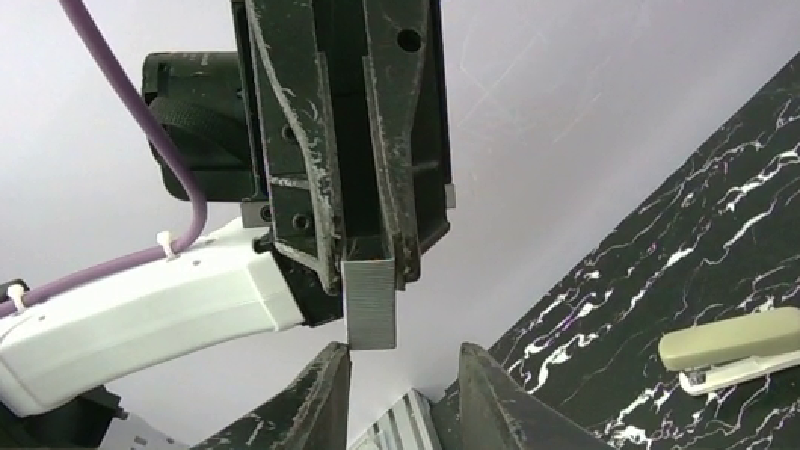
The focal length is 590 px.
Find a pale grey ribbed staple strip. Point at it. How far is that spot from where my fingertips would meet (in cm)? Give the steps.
Where the fingertips would meet: pixel (406, 360), depth ≈ 14.9 cm
Pale grey ribbed staple strip: pixel (372, 310), depth ≈ 14.1 cm
Forward = object depth - fingertip depth = 14.1 - 14.9 = -0.8 cm
Right of the fingertips ≈ -0.8 cm
Down from the fingertips ≈ -1.3 cm
Distance = √(forward² + right² + down²) = √((-0.8)² + (-0.8)² + (-1.3)²) = 1.7 cm
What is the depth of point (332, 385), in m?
0.112
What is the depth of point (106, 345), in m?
0.324
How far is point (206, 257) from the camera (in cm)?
31.8
